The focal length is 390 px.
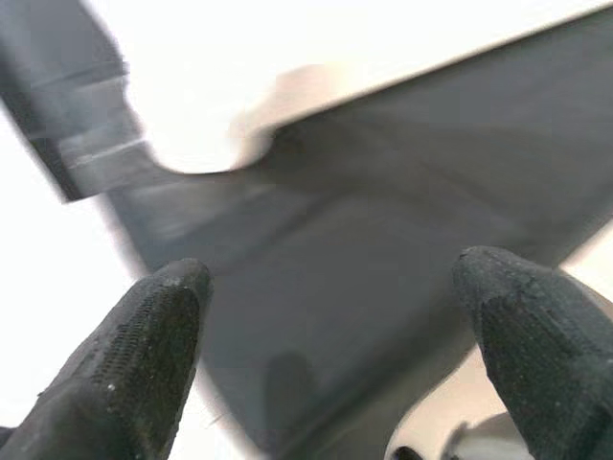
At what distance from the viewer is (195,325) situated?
87 mm

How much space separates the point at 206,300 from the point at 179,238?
0.396 ft

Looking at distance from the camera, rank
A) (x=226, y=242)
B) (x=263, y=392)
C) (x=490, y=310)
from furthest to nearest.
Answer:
(x=226, y=242)
(x=263, y=392)
(x=490, y=310)

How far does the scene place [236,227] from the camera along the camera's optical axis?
0.682ft

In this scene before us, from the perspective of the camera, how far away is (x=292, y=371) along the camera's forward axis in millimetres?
162

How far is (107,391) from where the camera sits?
0.060m

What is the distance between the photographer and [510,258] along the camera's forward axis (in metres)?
0.086

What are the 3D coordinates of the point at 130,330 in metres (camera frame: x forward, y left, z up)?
(0.070, 0.033, -0.018)

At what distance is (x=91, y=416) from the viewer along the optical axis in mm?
57

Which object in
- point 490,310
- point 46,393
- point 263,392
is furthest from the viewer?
point 263,392

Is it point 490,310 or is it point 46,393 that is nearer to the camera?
point 46,393

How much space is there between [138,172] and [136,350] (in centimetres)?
18.8

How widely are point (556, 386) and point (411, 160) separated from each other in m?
0.192

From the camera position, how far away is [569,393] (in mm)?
62

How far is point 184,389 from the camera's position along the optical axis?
0.082m

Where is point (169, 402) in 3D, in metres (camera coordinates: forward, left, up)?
(0.073, 0.027, -0.032)

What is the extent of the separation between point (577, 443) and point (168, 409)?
70 mm

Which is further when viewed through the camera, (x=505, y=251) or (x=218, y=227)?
(x=218, y=227)

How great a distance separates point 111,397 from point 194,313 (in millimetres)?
27

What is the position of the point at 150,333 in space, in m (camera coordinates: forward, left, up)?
(0.070, 0.029, -0.019)

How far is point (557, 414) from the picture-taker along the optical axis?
0.064m

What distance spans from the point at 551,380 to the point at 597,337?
1.0 centimetres

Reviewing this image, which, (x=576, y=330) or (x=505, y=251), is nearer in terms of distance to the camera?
(x=576, y=330)
